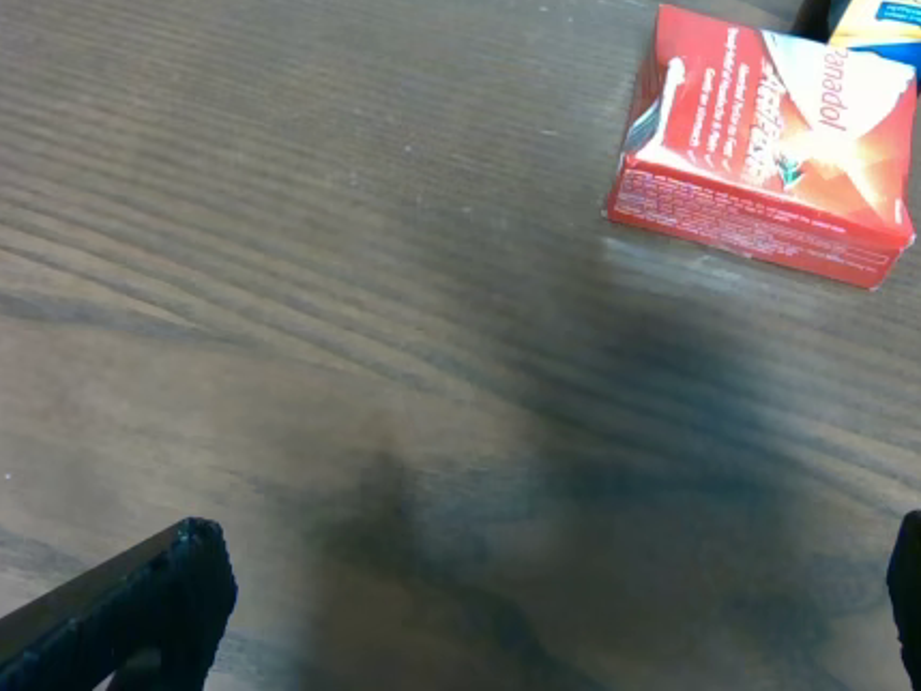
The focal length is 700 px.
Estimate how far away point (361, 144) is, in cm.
23.2
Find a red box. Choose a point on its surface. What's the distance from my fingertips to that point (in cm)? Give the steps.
Where the fingertips would meet: at (537, 553), depth ≈ 9.5 cm
Red box: at (765, 153), depth ≈ 20.0 cm
Ahead = object depth - fingertip depth = 20.0 - 9.5 = 10.5 cm
Right of the fingertips ≈ 6.4 cm
Down from the fingertips ≈ -7.8 cm
Straight-line distance = sqrt(ahead^2 + right^2 + down^2) = sqrt(10.5^2 + 6.4^2 + (-7.8)^2) = 14.6 cm
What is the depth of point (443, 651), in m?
0.16
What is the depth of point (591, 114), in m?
0.24
